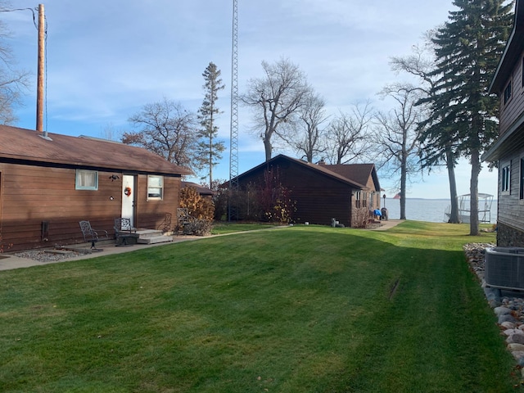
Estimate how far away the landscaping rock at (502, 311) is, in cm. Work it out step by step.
Edges: (494, 312), (510, 309)
True span: about 25.6 cm
Span in pixels = sqrt((510 - 494)^2 + (312 - 309)^2) = 16 px
Focal length: about 380 px
Depth = focal length * true span / span in pixels = 380 * 25.6 / 16 = 608.0 cm
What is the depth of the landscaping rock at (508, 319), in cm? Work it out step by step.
Edges: (498, 319), (515, 318)
True span: about 26.3 cm
Span in pixels = sqrt((515 - 498)^2 + (319 - 318)^2) = 17 px
Depth = focal length * true span / span in pixels = 380 * 26.3 / 17 = 587.9 cm
